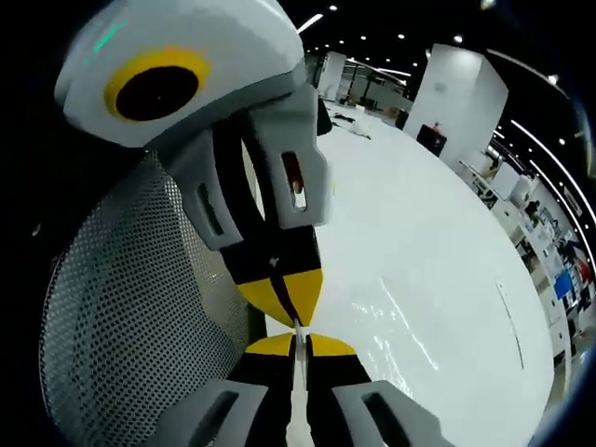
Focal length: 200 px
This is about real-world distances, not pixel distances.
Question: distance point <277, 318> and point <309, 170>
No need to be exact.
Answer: 88 millimetres

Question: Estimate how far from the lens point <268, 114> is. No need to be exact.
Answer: 65 millimetres

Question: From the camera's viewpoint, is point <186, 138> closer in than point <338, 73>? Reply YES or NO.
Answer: YES

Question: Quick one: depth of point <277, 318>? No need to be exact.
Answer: 114 millimetres

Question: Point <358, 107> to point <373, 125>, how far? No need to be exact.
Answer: 270 millimetres

